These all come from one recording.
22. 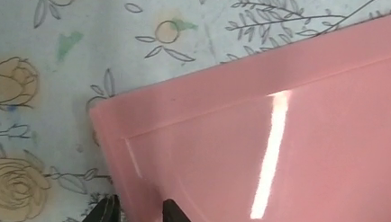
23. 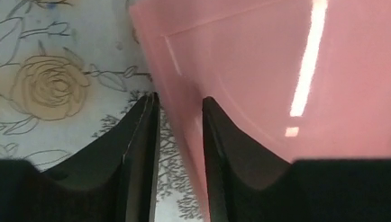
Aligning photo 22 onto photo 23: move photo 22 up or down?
Up
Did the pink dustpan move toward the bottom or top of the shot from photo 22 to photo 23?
Top
